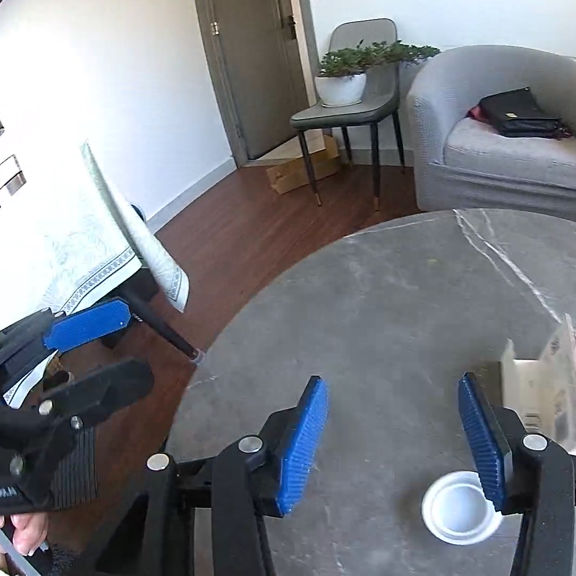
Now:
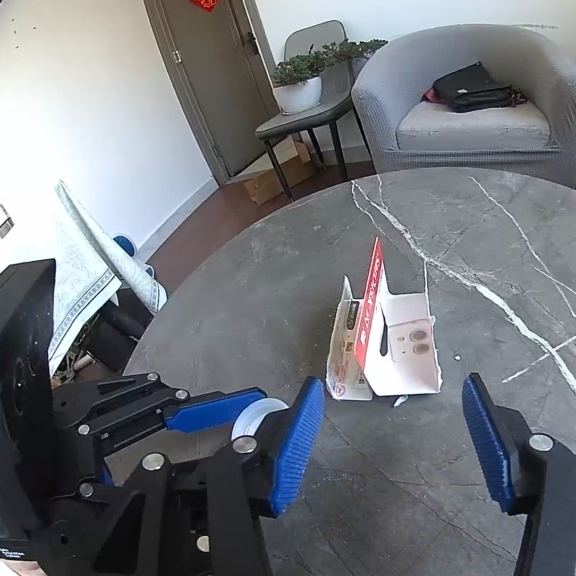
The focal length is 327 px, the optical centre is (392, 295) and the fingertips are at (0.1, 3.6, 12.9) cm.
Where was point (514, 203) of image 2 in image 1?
out of view
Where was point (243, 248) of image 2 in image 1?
[339, 268]
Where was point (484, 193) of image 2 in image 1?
out of view
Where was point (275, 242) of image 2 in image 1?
[383, 269]
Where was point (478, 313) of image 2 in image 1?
out of view
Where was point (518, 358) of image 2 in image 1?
out of view
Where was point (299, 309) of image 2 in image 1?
[442, 365]
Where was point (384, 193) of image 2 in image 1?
[498, 235]
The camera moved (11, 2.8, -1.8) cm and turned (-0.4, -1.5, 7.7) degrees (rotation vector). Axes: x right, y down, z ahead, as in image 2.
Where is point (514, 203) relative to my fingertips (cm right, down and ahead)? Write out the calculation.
Match in image 1: out of view, so can't triangulate
Depth by eye ~ 26.4 cm
Right of the camera ~ 10.7 cm
Down from the camera ~ -8.0 cm
From the fingertips = (right, down, depth) - fingertips = (10.7, -8.0, 26.4) - (0.1, 3.6, 12.9) = (10.6, -11.6, 13.5) cm
Between the fingers? no
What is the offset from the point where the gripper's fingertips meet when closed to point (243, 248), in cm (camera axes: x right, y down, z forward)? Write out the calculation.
Match in image 1: (339, 268)
Lens distortion: too large to triangulate
Depth by eye ~ 31.0 cm
Right of the camera ~ -15.4 cm
Down from the camera ~ -4.9 cm
From the fingertips = (right, down, depth) - fingertips = (-15.4, -4.9, 31.0) - (0.1, 3.6, 12.9) = (-15.5, -8.5, 18.1) cm
Between the fingers? no
